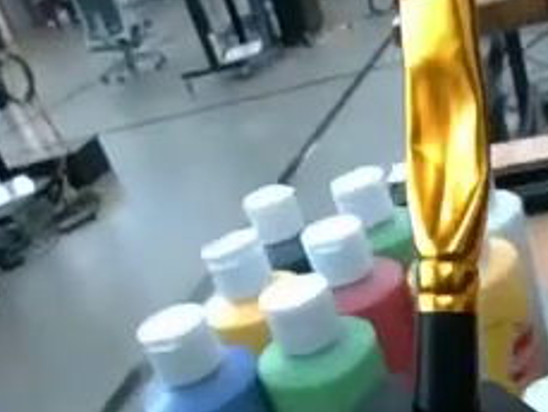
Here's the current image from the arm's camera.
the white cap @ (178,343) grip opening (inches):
1
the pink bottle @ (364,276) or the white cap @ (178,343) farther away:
pink bottle
